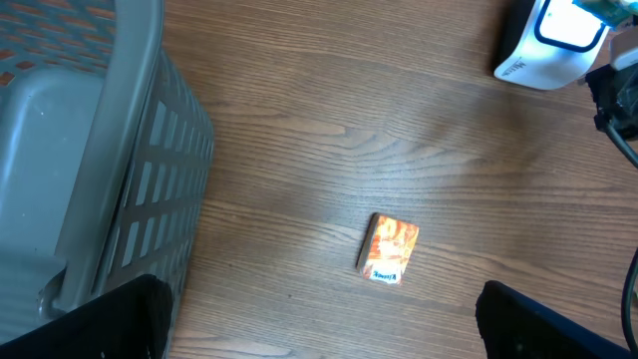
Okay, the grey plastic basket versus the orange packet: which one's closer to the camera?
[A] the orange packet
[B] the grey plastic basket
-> [B]
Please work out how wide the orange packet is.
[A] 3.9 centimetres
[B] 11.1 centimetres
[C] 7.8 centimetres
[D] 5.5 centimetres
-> [D]
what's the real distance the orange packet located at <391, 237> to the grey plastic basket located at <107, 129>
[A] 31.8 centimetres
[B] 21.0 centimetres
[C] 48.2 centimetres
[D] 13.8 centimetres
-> [A]
